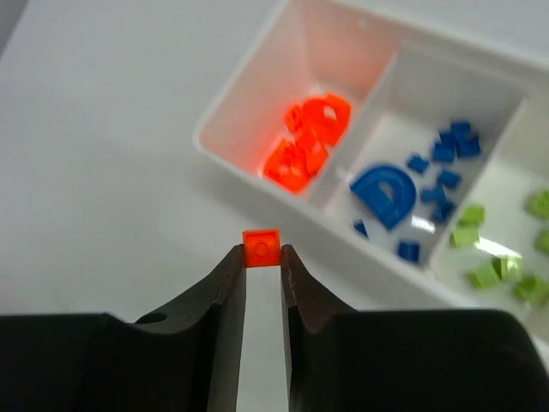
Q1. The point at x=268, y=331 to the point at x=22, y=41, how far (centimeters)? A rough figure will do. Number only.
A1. 52

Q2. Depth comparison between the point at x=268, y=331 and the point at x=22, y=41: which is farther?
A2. point at x=22, y=41

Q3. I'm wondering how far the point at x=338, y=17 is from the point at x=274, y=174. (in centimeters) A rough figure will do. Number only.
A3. 13

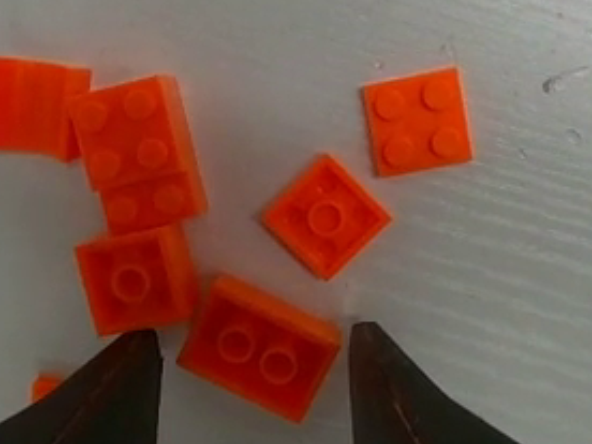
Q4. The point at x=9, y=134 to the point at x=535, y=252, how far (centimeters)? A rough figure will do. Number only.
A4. 9

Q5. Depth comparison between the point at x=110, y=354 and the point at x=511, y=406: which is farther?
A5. point at x=511, y=406

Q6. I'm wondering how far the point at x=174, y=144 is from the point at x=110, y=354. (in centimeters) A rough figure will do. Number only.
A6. 3

